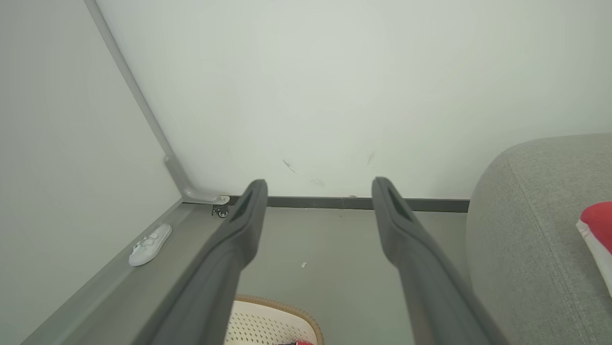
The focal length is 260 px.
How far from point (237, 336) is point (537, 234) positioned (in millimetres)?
550

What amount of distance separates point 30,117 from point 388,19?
826 mm

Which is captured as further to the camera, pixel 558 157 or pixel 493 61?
pixel 493 61

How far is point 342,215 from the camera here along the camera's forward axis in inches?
32.82

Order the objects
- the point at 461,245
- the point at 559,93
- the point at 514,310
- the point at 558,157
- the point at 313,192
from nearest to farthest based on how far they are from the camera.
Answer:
the point at 514,310, the point at 558,157, the point at 559,93, the point at 461,245, the point at 313,192

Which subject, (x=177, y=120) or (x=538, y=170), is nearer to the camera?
(x=538, y=170)

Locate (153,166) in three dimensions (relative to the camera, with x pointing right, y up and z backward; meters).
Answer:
(-0.513, 0.019, -0.892)

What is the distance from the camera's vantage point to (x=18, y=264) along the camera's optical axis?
0.570 metres

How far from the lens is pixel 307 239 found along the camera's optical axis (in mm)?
784

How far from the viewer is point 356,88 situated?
24.82 inches

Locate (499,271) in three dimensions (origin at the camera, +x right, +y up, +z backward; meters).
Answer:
(0.231, -0.118, -0.315)

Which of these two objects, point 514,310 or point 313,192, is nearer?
point 514,310

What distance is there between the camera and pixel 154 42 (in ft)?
2.407

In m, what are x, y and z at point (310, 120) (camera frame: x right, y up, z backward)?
(0.012, 0.138, -0.716)

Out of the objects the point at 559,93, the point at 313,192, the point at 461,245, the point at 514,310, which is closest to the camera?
the point at 514,310

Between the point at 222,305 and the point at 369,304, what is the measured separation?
0.589 m

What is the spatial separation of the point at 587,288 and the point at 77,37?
1.063m

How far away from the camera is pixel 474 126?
1.953 ft

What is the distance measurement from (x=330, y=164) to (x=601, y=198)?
570mm

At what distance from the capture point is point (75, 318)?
2.224ft

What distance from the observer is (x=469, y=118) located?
58.8 cm

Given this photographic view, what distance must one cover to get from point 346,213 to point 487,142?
0.417 metres

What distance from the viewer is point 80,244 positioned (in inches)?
27.27
